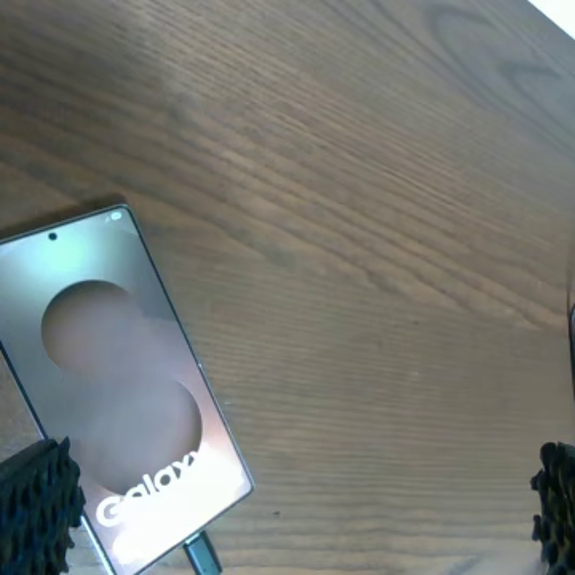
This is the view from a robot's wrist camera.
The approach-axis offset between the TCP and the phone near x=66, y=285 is 142 mm.
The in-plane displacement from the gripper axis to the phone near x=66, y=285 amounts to 116 mm left and 31 mm down.
